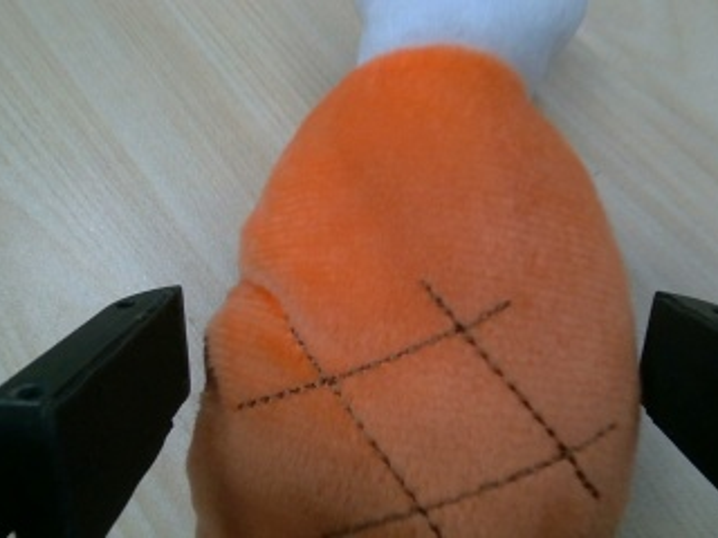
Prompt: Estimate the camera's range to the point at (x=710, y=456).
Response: 7 centimetres

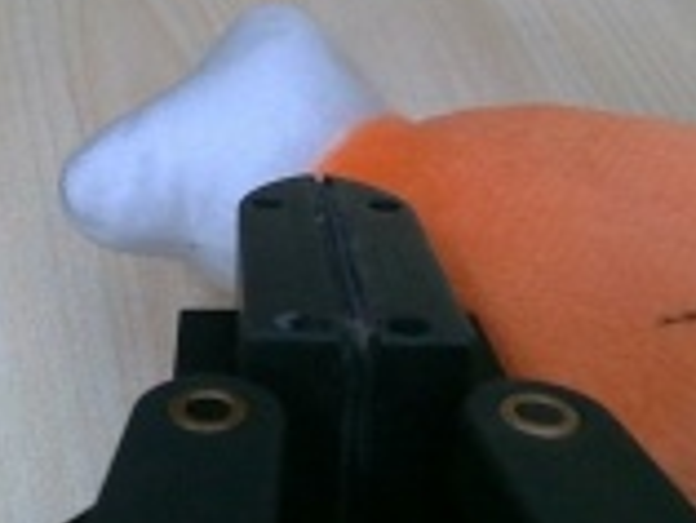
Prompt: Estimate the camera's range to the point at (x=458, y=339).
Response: 8 centimetres

